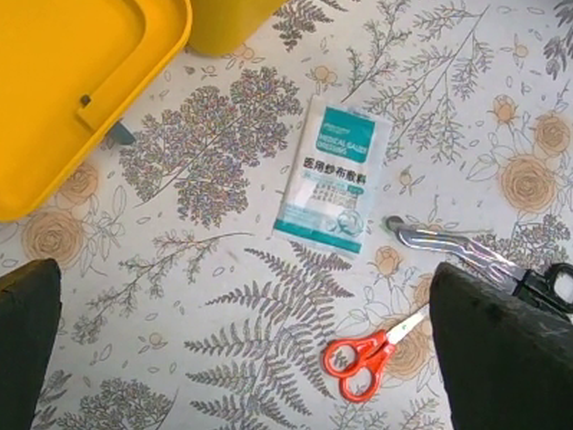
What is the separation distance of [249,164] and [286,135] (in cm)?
3.3

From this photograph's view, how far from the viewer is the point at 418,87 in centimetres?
44.2

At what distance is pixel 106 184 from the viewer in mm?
402

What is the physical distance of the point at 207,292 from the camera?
403 millimetres

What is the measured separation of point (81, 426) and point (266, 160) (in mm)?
208

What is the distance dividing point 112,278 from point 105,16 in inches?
6.48

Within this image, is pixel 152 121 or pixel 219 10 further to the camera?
pixel 152 121

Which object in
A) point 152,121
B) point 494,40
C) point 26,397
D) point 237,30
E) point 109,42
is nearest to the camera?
point 26,397

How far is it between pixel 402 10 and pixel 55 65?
9.89 inches

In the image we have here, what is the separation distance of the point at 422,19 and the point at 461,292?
0.361 metres

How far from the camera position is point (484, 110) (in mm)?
447

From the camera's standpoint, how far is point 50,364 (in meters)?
0.383

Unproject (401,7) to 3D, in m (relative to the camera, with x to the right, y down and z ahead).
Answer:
(0.083, -0.150, 0.448)

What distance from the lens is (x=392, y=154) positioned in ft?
1.421

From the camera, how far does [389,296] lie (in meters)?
0.420

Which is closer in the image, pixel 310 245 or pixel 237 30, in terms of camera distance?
pixel 237 30

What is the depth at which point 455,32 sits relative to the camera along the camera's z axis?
0.452 metres

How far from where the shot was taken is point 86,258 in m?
0.394

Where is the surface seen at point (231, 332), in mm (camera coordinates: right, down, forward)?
(-36, 76, 402)

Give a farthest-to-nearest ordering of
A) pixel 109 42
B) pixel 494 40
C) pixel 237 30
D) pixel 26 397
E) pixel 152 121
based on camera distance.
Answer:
1. pixel 494 40
2. pixel 152 121
3. pixel 237 30
4. pixel 109 42
5. pixel 26 397

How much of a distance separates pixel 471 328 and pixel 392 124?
325 mm

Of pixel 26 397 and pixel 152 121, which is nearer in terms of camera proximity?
pixel 26 397

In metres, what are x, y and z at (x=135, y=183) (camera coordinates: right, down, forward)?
(-0.101, -0.021, 0.405)
